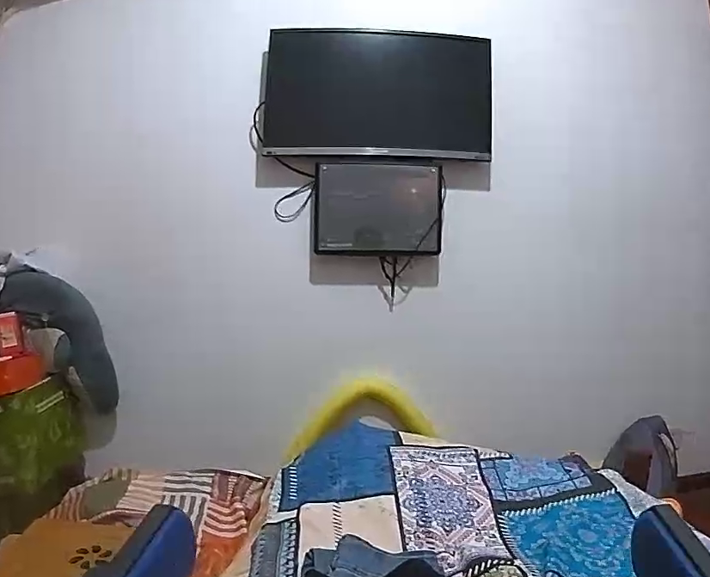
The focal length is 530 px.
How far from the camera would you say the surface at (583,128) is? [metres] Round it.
approximately 1.7 m
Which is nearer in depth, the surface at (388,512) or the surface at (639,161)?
the surface at (388,512)
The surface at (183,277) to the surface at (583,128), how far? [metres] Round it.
approximately 1.4 m
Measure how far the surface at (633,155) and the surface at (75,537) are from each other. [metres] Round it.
approximately 2.0 m
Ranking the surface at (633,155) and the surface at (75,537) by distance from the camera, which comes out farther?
the surface at (633,155)
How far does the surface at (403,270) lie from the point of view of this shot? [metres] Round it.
approximately 1.7 m
